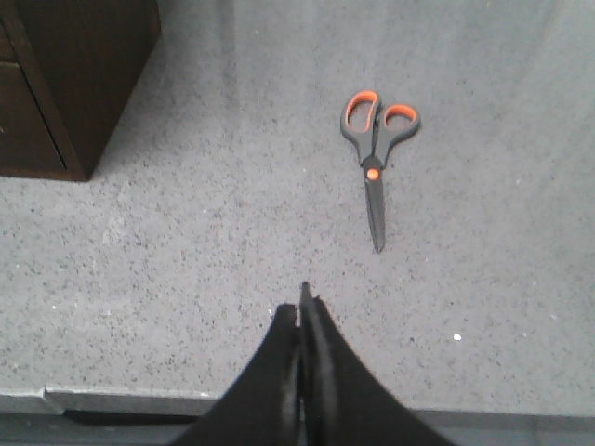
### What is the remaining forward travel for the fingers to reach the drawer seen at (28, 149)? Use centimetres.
24.9 cm

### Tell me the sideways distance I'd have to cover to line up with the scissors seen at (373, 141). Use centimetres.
6.9 cm right

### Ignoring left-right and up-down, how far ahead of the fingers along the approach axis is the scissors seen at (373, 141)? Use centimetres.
33.5 cm

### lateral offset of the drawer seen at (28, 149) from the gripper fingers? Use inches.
8.2 in left

